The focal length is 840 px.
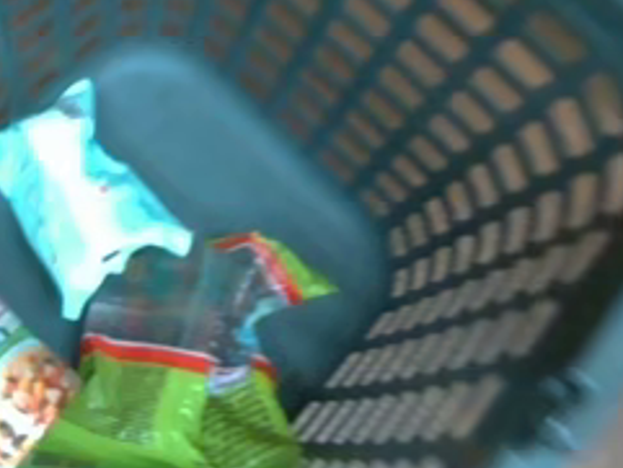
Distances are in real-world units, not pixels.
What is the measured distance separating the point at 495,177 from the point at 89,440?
23.0cm

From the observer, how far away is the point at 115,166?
0.47 meters

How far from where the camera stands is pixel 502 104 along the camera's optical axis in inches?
15.48

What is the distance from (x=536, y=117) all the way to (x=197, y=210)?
0.725ft

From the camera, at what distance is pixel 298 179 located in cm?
51.9

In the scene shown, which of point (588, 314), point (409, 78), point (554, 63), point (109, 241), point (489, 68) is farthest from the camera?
point (109, 241)

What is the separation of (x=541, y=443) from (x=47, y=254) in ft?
0.98

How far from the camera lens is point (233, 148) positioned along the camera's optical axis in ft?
1.69

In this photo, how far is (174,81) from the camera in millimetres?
517

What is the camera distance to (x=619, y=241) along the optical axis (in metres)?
0.29

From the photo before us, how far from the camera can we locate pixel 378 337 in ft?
1.51

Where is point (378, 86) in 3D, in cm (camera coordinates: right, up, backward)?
(3.4, 7.5, -42.2)

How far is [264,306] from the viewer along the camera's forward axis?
0.47 metres

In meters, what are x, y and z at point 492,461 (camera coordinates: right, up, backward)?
(0.049, -0.062, -0.236)

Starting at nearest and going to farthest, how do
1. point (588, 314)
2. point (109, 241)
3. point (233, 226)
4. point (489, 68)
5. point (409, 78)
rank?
1. point (588, 314)
2. point (489, 68)
3. point (409, 78)
4. point (109, 241)
5. point (233, 226)

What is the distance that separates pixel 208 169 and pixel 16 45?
0.455 ft

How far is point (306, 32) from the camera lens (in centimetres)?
43.1

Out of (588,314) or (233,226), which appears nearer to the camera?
(588,314)

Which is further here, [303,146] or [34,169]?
[303,146]

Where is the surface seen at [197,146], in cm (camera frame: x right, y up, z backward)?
(-7.0, 5.4, -51.0)

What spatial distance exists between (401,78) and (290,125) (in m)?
0.12

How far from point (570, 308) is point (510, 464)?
0.223 feet

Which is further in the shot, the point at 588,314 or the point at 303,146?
the point at 303,146
